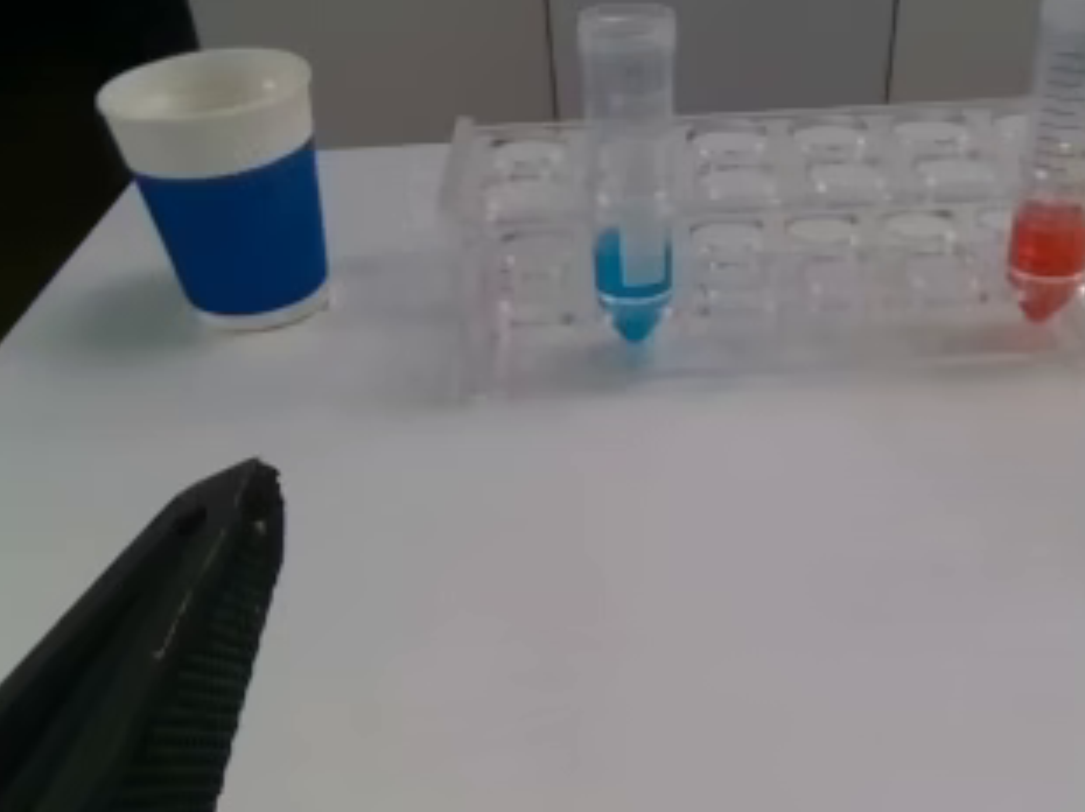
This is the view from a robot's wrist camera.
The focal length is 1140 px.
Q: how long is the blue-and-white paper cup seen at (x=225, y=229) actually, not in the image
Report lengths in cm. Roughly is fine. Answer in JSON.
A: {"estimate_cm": 11}
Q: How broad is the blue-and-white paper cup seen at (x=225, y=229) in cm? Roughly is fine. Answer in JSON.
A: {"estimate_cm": 6}
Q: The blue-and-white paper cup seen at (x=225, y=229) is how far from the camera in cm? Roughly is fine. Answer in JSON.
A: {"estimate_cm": 43}
